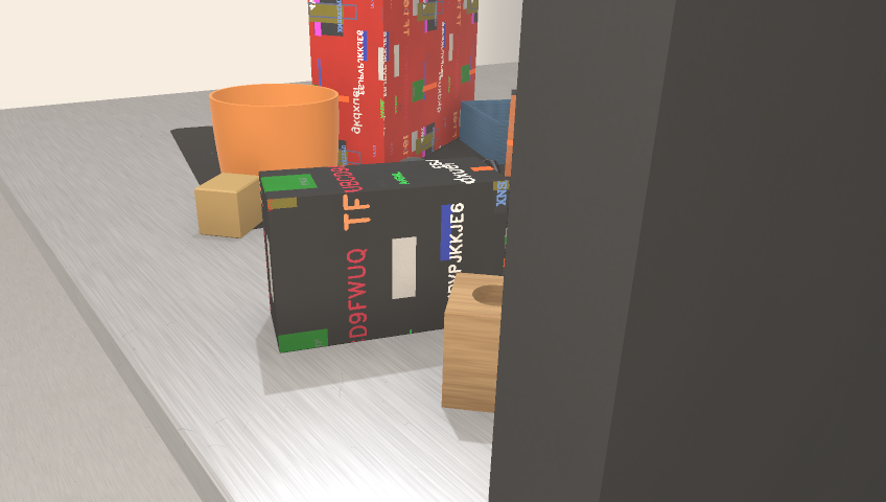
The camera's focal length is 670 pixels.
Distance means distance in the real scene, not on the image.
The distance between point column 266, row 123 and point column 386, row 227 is 228 mm.
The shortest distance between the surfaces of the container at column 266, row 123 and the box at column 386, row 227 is 174 mm.
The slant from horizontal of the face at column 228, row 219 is 90 deg.
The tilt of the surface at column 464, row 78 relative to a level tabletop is 90 deg.
